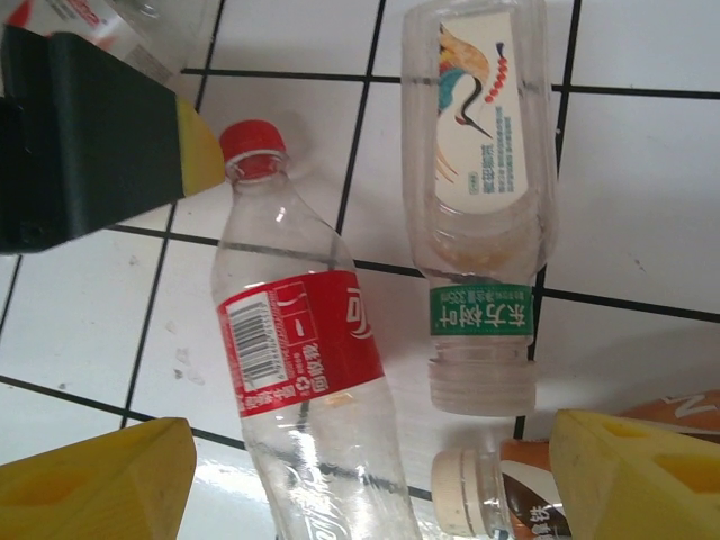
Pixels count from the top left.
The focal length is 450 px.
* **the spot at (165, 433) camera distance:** 82 mm
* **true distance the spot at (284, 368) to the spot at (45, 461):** 90 mm
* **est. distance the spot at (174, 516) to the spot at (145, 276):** 190 mm
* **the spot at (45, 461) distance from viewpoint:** 72 mm
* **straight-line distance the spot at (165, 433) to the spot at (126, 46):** 212 mm
